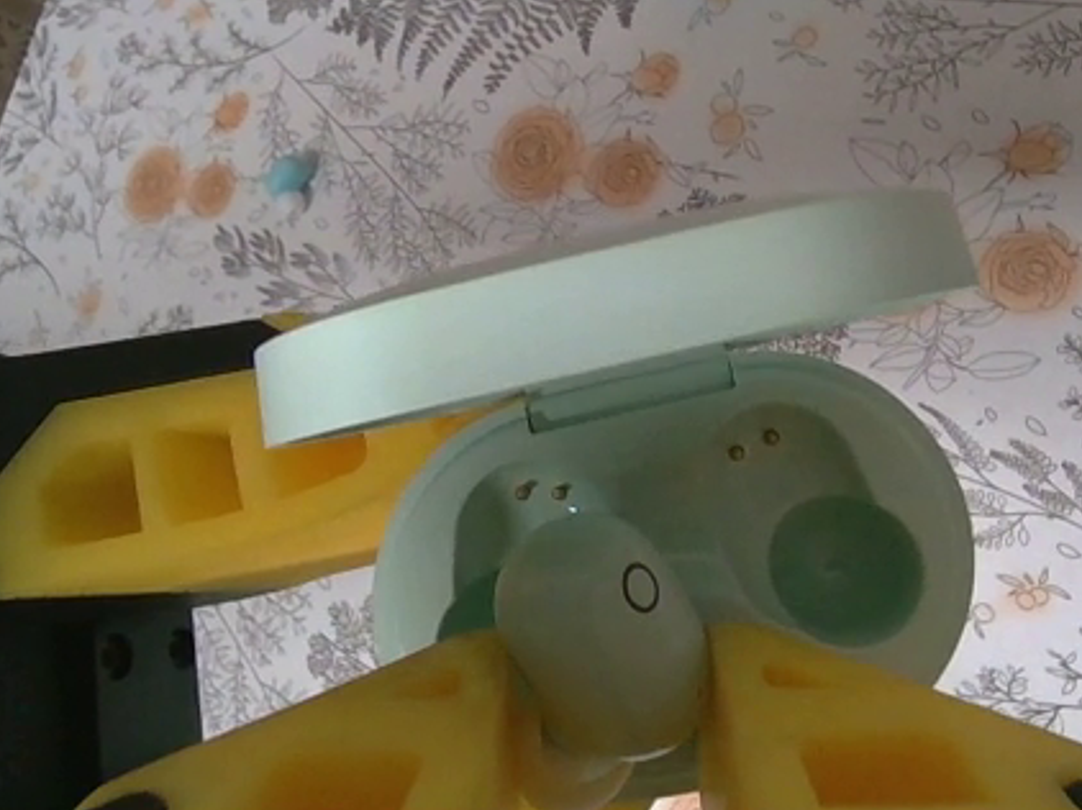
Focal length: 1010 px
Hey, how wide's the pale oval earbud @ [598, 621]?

15 mm

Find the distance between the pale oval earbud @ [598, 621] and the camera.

79 mm

